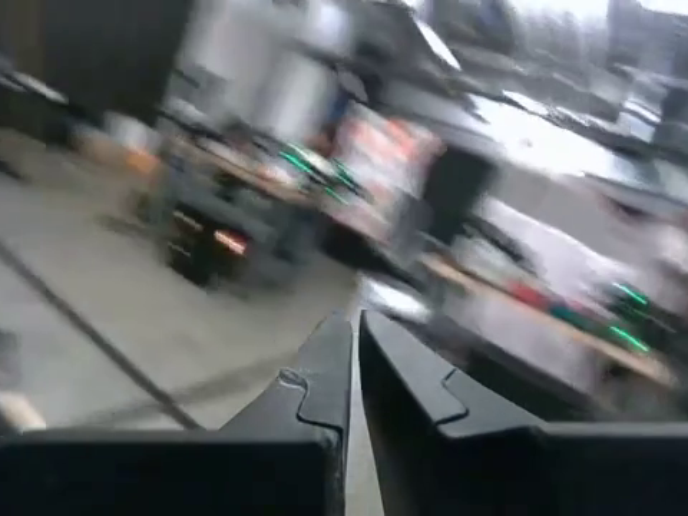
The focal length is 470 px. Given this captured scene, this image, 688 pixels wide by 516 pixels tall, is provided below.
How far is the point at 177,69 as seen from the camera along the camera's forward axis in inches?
179.48

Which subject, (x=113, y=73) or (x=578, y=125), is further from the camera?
(x=113, y=73)

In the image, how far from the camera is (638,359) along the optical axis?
2323 mm

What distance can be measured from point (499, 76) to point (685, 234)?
1966 mm

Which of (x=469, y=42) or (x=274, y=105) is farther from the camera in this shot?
(x=274, y=105)

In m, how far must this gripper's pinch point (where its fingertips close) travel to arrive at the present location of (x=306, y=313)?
3.476

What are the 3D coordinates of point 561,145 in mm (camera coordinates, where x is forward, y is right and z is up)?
(4146, 1887, 982)

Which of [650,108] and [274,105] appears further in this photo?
[274,105]

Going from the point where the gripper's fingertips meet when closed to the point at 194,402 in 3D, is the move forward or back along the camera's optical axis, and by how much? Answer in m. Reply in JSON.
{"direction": "forward", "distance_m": 1.875}

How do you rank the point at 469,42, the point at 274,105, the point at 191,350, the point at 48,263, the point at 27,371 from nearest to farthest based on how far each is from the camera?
the point at 27,371 → the point at 191,350 → the point at 48,263 → the point at 469,42 → the point at 274,105

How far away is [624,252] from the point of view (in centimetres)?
324.9

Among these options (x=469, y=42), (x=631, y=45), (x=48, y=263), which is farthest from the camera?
(x=469, y=42)

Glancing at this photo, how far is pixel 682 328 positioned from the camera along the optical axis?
2695 millimetres

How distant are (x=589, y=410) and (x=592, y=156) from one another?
2620 millimetres

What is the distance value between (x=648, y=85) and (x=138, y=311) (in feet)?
13.665

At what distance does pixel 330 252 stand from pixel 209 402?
2.806m

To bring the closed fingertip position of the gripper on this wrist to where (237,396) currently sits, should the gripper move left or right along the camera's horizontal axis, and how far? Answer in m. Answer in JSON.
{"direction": "left", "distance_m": 0.506}

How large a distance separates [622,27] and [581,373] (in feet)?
9.342

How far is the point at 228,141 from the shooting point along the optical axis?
383.7 cm

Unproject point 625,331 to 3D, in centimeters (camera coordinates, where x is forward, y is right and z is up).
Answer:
(253.2, 148.2, -38.9)

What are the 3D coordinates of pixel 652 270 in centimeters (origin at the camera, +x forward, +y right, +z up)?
(306.2, 196.4, -7.7)

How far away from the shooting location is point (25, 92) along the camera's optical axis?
3849mm

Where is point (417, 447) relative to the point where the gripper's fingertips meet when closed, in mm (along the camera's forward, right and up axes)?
(-42, 6, -10)

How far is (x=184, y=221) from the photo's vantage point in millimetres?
3252

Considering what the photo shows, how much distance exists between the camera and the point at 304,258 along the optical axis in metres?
3.773

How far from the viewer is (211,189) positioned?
3627 mm

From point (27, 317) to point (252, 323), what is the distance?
4.202ft
